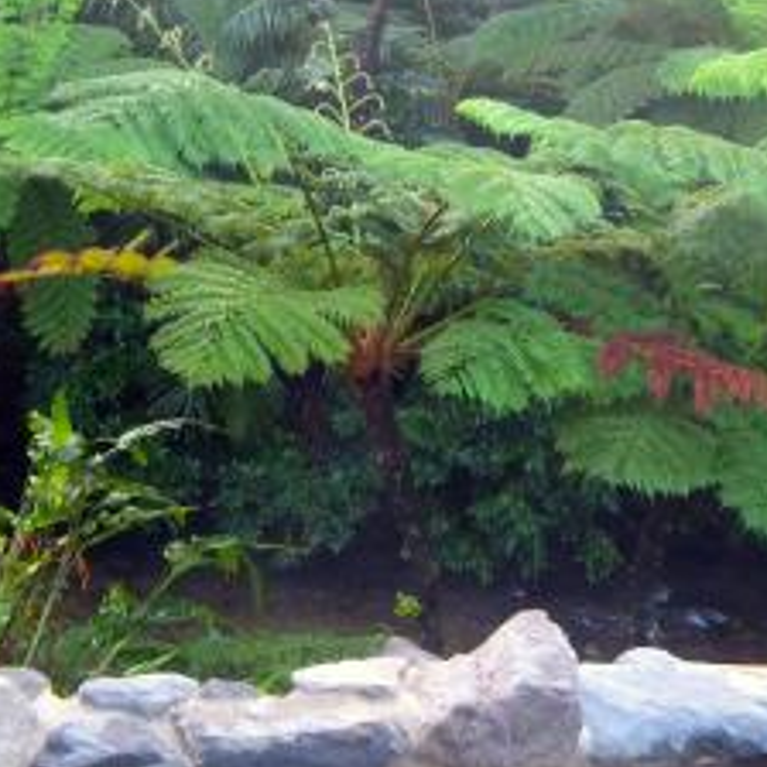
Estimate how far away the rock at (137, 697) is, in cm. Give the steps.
Edges: (77, 698), (199, 687)
Real size ~ 23.4 cm
Size in the image = sqrt((199 - 77)**2 + (698 - 687)**2) = 122 px
Focal length ~ 1690 px
Distance = focal length * real size / size in the image = 1690 * 23.4 / 122 = 324.1 cm
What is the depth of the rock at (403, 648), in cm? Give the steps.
Edges: (380, 644), (434, 654)
Real size ~ 12.7 cm
Size in the image = sqrt((434 - 380)**2 + (654 - 644)**2) = 55 px
Distance = focal length * real size / size in the image = 1690 * 12.7 / 55 = 390.2 cm
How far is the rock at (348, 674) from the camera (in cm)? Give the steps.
Edges: (291, 676), (404, 676)
Real size ~ 22.7 cm
Size in the image = 404 - 291 = 113 px
Distance = focal length * real size / size in the image = 1690 * 22.7 / 113 = 339.5 cm
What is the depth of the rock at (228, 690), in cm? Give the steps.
Edges: (199, 688), (258, 688)
Real size ~ 11.6 cm
Size in the image = 258 - 199 = 59 px
Distance = focal length * real size / size in the image = 1690 * 11.6 / 59 = 332.3 cm
